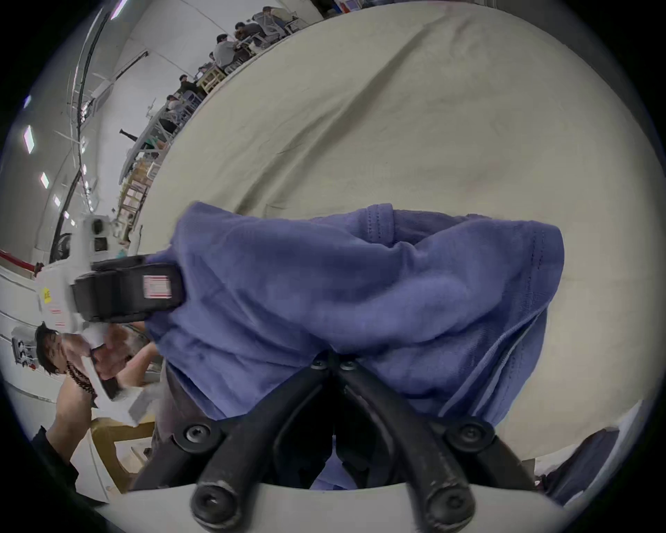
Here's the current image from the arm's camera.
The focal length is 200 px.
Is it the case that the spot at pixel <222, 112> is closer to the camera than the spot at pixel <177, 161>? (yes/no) yes
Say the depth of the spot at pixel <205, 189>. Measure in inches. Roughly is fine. 11 inches
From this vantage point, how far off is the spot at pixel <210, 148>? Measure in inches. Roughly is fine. 13 inches
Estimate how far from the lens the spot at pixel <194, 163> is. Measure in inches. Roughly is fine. 14 inches
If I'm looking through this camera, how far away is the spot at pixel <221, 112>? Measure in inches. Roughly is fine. 15 inches
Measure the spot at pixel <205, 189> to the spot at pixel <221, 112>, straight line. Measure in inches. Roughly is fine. 14 inches
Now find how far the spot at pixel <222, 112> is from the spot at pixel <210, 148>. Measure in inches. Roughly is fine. 8 inches
